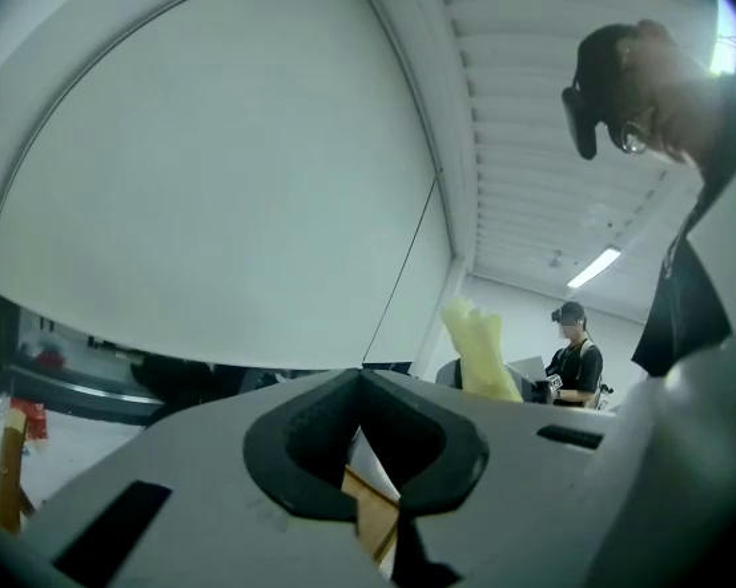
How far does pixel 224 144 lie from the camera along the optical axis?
0.36 meters

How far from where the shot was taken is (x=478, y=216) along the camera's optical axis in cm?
242.6

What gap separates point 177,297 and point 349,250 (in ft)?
2.30

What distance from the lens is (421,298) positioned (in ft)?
7.12

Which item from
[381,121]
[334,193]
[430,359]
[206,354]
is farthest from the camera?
[430,359]

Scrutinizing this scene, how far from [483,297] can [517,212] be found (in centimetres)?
181.6

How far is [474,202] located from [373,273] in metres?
1.84

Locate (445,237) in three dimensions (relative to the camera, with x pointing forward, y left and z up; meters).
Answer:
(2.414, -0.984, 0.703)

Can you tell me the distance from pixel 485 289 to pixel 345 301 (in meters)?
3.40

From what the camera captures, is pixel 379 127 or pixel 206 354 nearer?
pixel 206 354

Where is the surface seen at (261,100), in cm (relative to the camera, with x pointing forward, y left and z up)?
(37.6, 29.8, 54.9)

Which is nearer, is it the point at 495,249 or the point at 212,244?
the point at 212,244

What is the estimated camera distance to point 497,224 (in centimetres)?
238.4

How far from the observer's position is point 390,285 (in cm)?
140.9

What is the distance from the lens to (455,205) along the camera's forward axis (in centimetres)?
202.1

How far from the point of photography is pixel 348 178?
0.77 m

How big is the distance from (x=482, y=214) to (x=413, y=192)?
5.235ft

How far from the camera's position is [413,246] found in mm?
1568

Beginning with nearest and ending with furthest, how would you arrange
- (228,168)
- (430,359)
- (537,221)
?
(228,168) → (537,221) → (430,359)

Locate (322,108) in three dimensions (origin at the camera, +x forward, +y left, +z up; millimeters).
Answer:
(543, 156, 670)

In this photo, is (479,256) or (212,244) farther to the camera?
(479,256)

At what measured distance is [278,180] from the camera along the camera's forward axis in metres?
0.53

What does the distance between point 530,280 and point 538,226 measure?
149.5 cm
